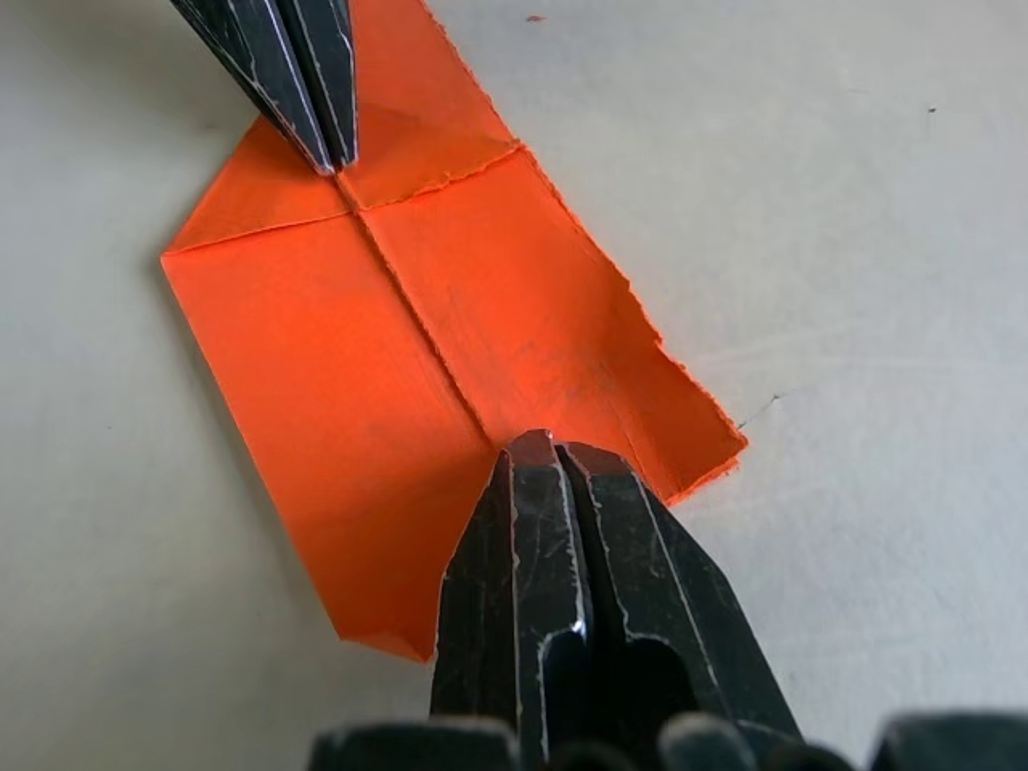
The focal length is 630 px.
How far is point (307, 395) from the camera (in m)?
0.108
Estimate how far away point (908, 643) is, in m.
0.100
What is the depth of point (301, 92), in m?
0.114
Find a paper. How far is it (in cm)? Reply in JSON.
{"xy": [408, 312], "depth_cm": 11.6}
